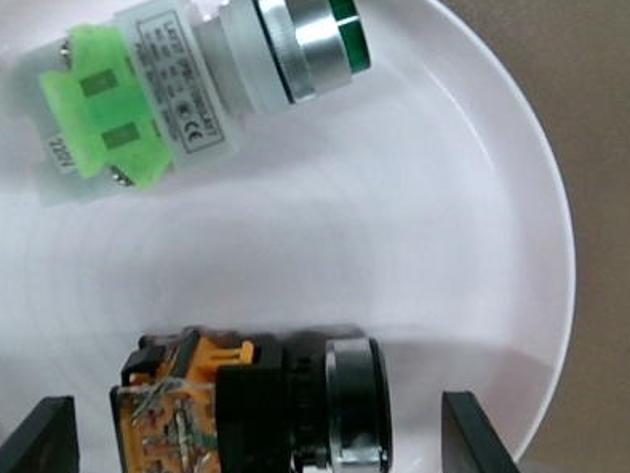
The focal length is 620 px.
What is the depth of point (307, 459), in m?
0.151
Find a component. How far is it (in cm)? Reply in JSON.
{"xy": [223, 413], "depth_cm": 14.8}
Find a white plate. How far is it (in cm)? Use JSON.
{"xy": [394, 208], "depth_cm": 16.7}
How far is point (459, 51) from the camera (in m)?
0.144
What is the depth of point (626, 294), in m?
0.176
